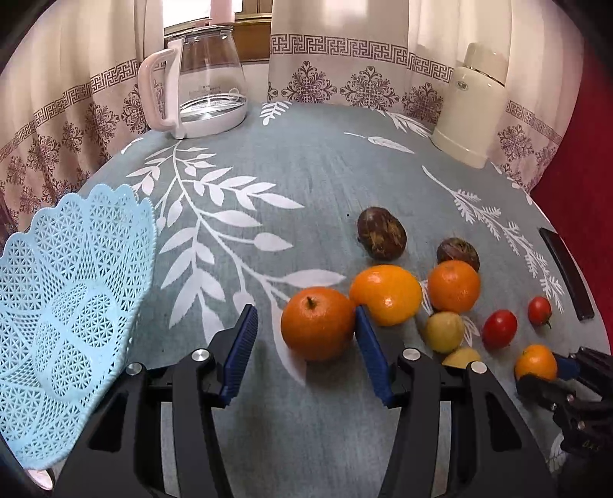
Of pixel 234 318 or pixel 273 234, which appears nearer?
pixel 234 318

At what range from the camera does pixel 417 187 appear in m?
0.247

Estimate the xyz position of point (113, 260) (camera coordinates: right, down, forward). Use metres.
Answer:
(-0.148, 0.007, 0.139)

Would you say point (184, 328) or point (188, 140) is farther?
point (188, 140)

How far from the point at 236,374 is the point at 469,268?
5.98 inches

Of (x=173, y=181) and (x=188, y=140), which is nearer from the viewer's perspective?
(x=173, y=181)

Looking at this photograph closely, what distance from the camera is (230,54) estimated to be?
0.275m

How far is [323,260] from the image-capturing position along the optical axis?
17.1 centimetres

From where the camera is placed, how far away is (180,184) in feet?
0.730

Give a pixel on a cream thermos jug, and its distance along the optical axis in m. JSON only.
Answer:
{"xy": [475, 107], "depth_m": 0.269}

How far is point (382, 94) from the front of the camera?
46.7cm

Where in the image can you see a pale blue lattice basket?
(77, 290)

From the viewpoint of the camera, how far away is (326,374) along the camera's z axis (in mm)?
117

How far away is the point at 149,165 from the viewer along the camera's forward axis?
0.247 m

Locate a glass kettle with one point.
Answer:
(206,96)

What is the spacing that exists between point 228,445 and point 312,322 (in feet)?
0.262

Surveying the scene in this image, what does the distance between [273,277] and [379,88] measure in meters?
0.554

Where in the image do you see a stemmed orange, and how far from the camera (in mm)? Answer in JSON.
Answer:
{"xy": [318, 326], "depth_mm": 106}

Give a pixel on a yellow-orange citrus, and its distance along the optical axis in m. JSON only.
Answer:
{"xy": [385, 295], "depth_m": 0.120}

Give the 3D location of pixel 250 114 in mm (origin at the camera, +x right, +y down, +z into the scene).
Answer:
(-103, -261, 387)

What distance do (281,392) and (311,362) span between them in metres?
0.024

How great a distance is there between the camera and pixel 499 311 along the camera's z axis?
0.405 ft
